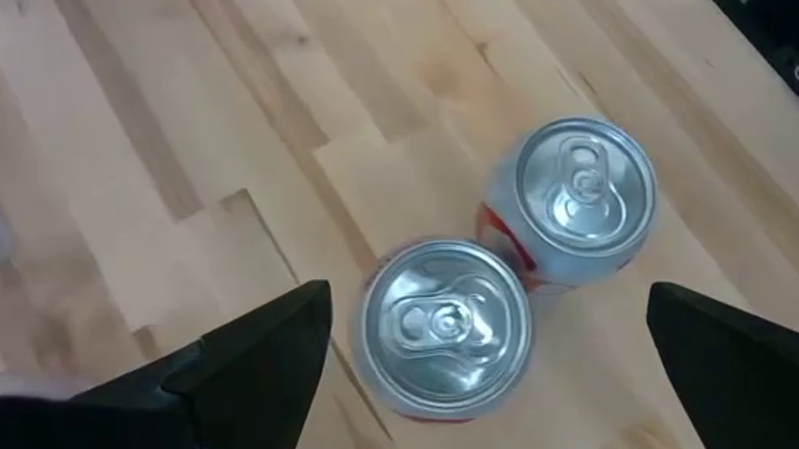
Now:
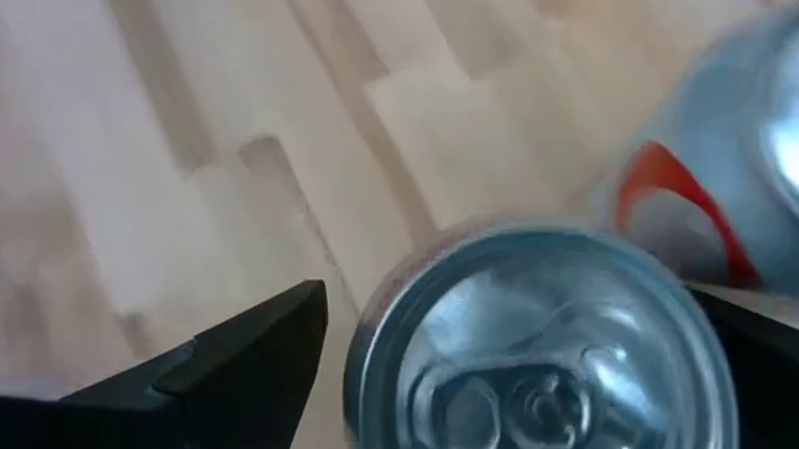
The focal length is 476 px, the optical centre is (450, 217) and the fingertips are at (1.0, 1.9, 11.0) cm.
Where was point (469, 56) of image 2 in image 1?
[386, 126]
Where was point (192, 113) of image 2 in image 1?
[180, 175]
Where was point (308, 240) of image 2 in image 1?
[275, 262]
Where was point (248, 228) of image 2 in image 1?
[229, 257]
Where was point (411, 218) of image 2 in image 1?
[352, 243]
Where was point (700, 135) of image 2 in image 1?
[501, 199]
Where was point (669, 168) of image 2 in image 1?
[491, 212]
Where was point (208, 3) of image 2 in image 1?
[186, 92]
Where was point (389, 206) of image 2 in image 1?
[335, 236]
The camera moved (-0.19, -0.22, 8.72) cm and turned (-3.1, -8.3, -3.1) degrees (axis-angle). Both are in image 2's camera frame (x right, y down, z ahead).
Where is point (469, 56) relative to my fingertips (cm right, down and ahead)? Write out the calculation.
In image 1: (386, 126)
Lens distortion: small
With the camera's turn undone = (386, 126) rotated by (3.1, 8.3, 3.1) degrees = (461, 98)
Disparity in y = 98 - 56 = 42 px
Pixels from centre = 98 - 217 = -119 px
Depth = (focal length * move down - pixels from centre * move ahead) / disparity = (476 * (-0.22) - (-119) * 8.72) / 42 = (-104.72 - (-1037.68)) / 42 = 932.96 / 42 = 22.2 cm
Right of the camera = (x - centre x) * depth / focal length = (469 - 450) * 22.2 / 476 = 0.9 cm
Down from the camera = (y - centre y) * depth / focal length = (56 - 217) * 22.2 / 476 = -7.5 cm
Offset = (right, down, depth) - fingertips = (0.9, -7.5, 22.2) - (1.0, 1.9, 11.0) = (-0.1, -9.4, 11.2) cm
Is that point where the fingertips would close? no
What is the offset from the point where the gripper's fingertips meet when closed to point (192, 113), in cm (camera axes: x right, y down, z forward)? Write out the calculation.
In image 1: (180, 175)
Lens distortion: small
With the camera's turn undone = (180, 175) rotated by (3.1, 8.3, 3.1) degrees = (266, 141)
Disparity in x = 266 - 192 = 74 px
Pixels from centre = 266 - 450 = -184 px
Depth = (focal length * move right - pixels from centre * move ahead) / disparity = (476 * (-0.19) - (-184) * 8.72) / 74 = (-90.44 - (-1604.48)) / 74 = 1514.04 / 74 = 20.5 cm
Right of the camera = (x - centre x) * depth / focal length = (192 - 450) * 20.5 / 476 = -11.1 cm
Down from the camera = (y - centre y) * depth / focal length = (113 - 217) * 20.5 / 476 = -4.5 cm
Offset = (right, down, depth) - fingertips = (-11.1, -4.5, 20.5) - (1.0, 1.9, 11.0) = (-12.1, -6.4, 9.5) cm
Is that point where the fingertips would close? no
